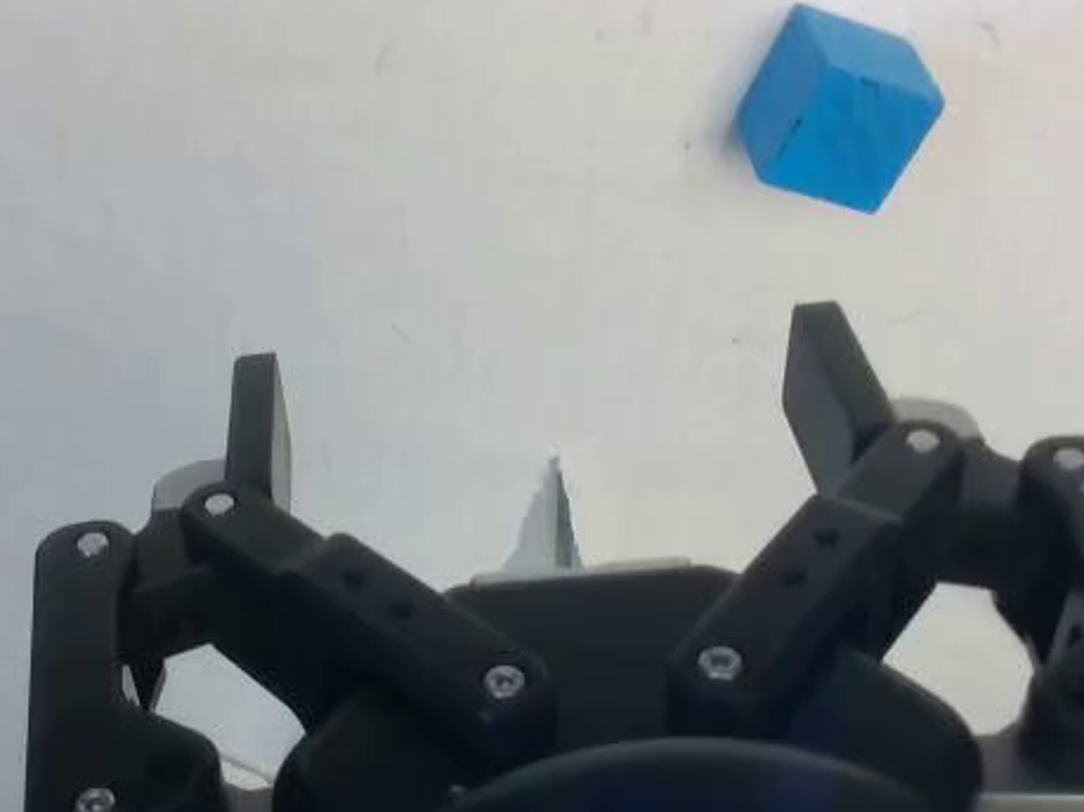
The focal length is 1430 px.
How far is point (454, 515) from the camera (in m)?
0.73
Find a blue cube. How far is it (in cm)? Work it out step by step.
Position in the image: (837, 109)
Opposite edges: (796, 195), (880, 28)
Size in pixels = √((880 - 796)² + (195 - 28)²) = 187 px
Real size ≈ 6.9 cm
Depth = focal length · real size / size in pixels = 1430 · 6.9 / 187 = 52.8 cm
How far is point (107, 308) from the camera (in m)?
0.64
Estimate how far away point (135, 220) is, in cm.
60.9
